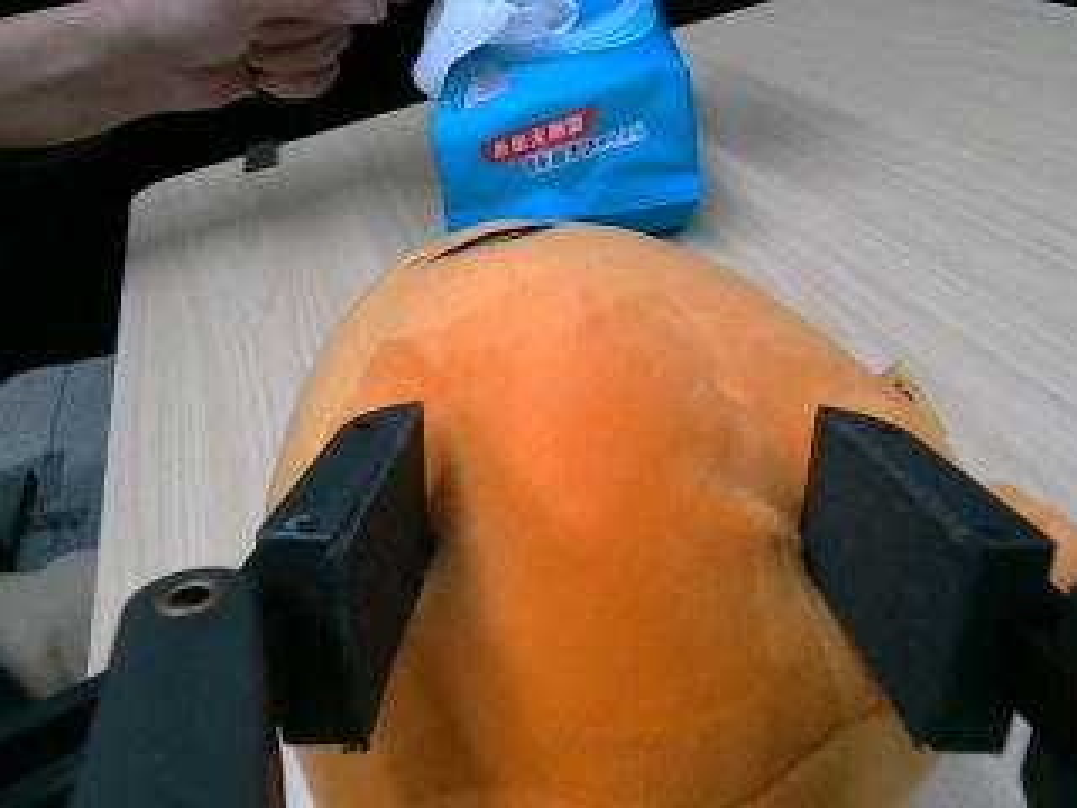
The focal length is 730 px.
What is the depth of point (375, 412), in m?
0.10
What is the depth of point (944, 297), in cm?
26.2
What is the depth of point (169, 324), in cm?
32.8
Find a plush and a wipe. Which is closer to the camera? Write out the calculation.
Plush: at (631, 671), depth ≈ 8.3 cm
Wipe: at (563, 112), depth ≈ 29.0 cm
Compare the depths: 8.3 < 29.0
Answer: plush
